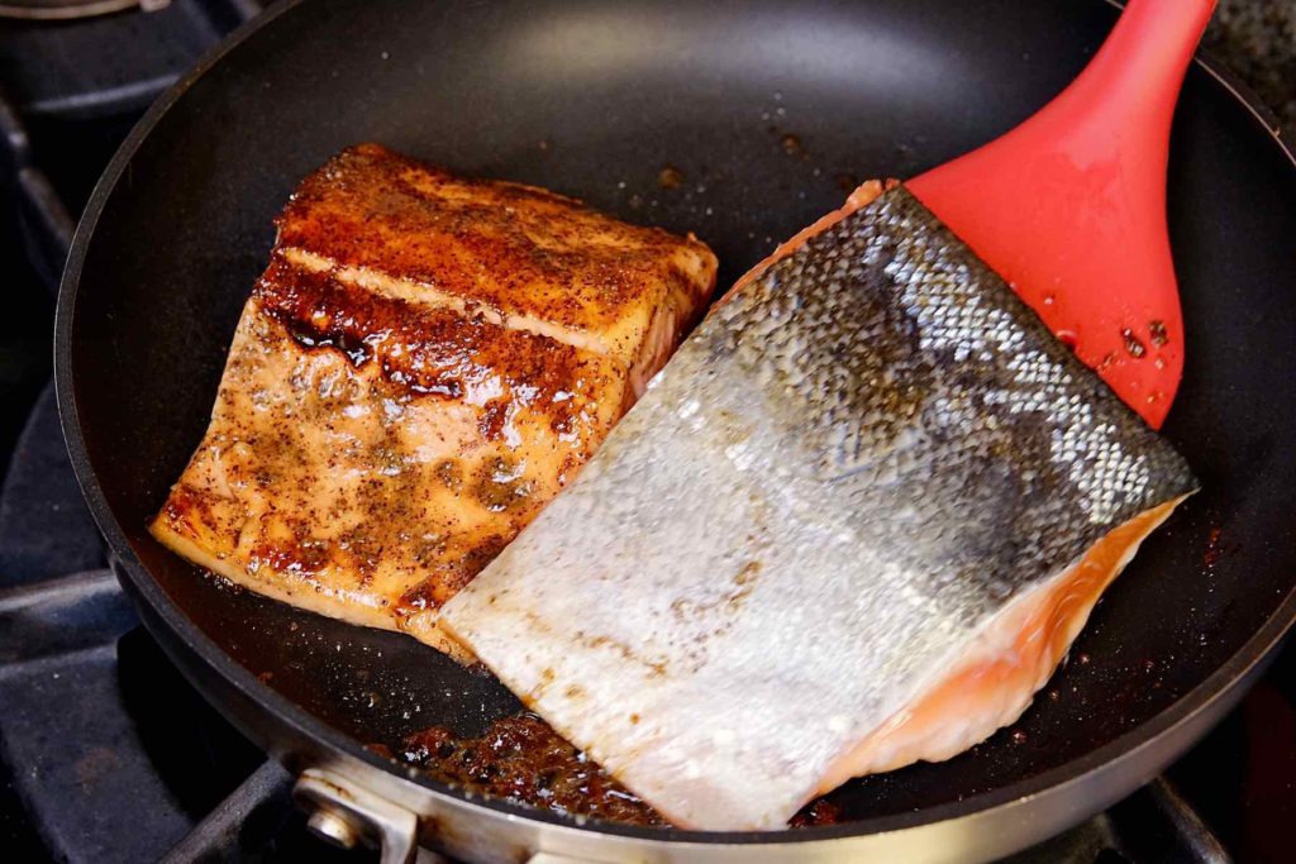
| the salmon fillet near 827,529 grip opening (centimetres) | 9.7 |
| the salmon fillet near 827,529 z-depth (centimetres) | 37.0 |
